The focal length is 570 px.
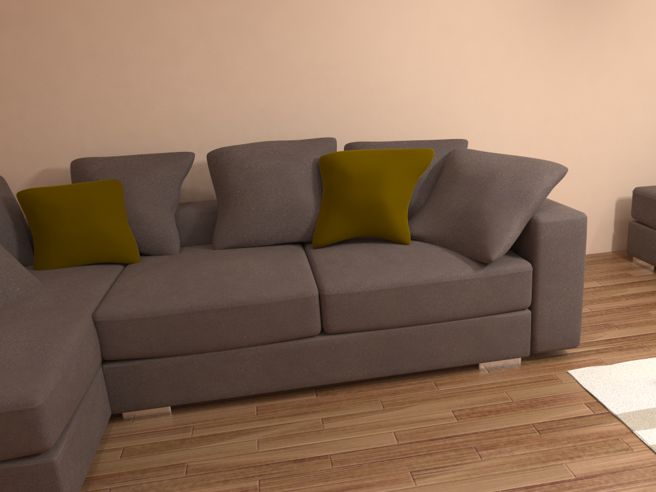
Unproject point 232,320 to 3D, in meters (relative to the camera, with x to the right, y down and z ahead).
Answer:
(-0.43, 0.33, 2.53)

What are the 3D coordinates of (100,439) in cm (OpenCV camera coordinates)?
(-96, 81, 240)

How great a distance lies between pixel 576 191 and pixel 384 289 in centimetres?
232

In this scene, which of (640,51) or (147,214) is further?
(640,51)

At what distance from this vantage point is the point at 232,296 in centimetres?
253

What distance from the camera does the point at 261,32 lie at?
141 inches

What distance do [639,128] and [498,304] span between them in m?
2.31

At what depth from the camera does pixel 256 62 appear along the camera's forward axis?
11.9 feet

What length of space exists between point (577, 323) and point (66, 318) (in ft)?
7.78

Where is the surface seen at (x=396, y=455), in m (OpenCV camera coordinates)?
(0.27, 0.83, 2.26)

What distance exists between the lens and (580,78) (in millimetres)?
3946

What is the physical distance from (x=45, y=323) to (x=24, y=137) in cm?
174

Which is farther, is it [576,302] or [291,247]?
[291,247]

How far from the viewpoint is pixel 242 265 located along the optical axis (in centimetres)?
285

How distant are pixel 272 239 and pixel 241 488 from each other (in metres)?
1.42

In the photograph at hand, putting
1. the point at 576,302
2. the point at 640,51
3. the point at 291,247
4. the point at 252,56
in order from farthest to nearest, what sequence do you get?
1. the point at 640,51
2. the point at 252,56
3. the point at 291,247
4. the point at 576,302

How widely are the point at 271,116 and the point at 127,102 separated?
0.91m

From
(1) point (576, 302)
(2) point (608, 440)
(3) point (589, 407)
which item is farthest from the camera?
(1) point (576, 302)

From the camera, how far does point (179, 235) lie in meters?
3.40

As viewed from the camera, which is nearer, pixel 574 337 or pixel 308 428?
pixel 308 428

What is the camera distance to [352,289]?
258 centimetres

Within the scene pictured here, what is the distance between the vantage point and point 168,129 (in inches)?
144

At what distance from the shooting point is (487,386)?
2682 mm
